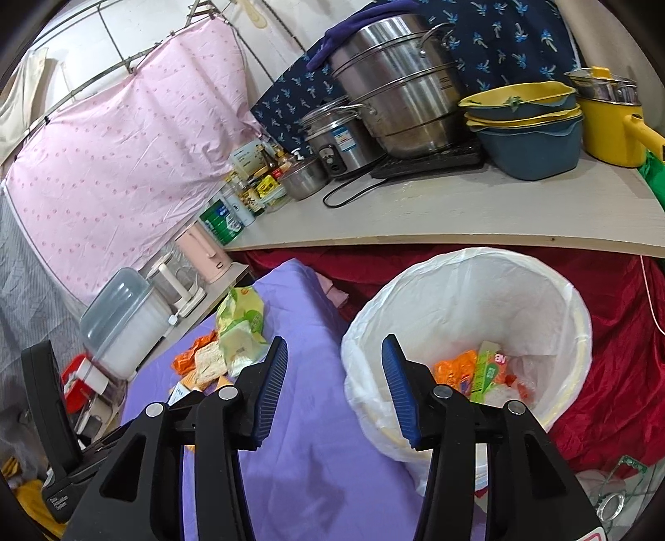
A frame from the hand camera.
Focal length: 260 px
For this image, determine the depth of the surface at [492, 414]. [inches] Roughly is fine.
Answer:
3 inches, roughly.
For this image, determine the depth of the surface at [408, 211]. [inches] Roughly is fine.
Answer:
17 inches, roughly.
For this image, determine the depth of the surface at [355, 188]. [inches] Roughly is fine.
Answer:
27 inches, roughly.
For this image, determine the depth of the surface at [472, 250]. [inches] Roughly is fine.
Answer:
11 inches, roughly.
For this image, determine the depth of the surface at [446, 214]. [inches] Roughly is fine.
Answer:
14 inches, roughly.
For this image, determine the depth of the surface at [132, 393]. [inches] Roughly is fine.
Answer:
21 inches, roughly.
